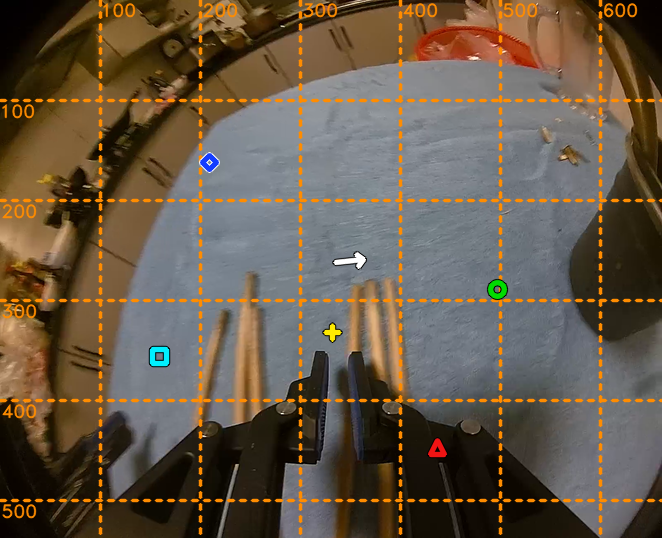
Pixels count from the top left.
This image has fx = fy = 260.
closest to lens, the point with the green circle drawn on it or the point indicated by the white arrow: the point with the green circle drawn on it
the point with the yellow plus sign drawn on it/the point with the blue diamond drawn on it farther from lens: the point with the blue diamond drawn on it
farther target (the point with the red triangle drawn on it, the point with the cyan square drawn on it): the point with the cyan square drawn on it
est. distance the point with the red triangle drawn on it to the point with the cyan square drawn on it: 10 inches
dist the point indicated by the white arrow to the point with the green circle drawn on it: 3 inches
